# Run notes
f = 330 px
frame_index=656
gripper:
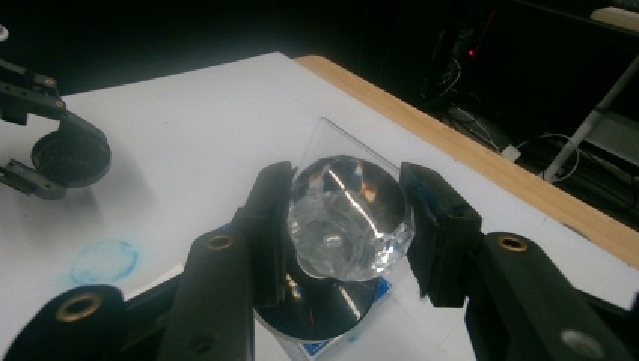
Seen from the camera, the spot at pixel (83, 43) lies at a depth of 816 millimeters.
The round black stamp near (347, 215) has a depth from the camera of 89 millimeters.
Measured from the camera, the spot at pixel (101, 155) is 287 millimeters away.
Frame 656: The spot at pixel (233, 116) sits 444 millimeters from the camera.
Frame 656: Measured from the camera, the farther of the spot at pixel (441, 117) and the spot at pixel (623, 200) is the spot at pixel (441, 117).
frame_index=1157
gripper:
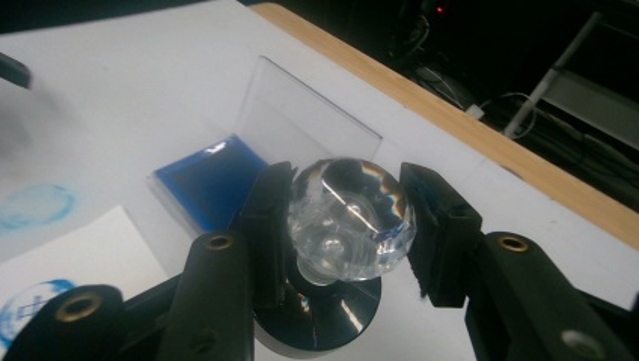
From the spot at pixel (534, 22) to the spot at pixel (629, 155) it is 731 millimeters.
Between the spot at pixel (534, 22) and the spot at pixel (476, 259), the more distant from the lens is the spot at pixel (534, 22).
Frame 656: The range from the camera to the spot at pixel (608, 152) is 1373 millimeters.
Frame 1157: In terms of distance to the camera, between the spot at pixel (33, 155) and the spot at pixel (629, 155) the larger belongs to the spot at pixel (629, 155).
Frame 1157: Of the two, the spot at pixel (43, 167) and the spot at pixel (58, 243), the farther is the spot at pixel (43, 167).
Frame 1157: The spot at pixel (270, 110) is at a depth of 295 millimeters.
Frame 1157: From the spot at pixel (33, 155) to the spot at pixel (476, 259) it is 366 millimeters.
